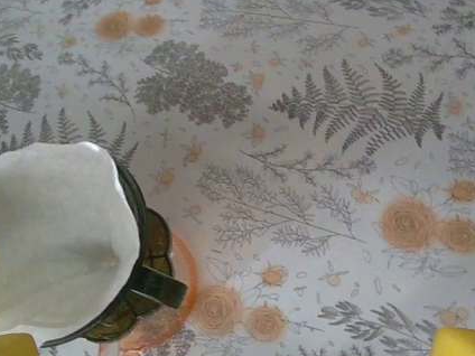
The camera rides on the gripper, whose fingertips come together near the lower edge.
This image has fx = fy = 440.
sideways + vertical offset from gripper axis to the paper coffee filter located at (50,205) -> left by 0.099 m, down by 0.040 m
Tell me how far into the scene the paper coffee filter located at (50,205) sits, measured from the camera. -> 0.242 m
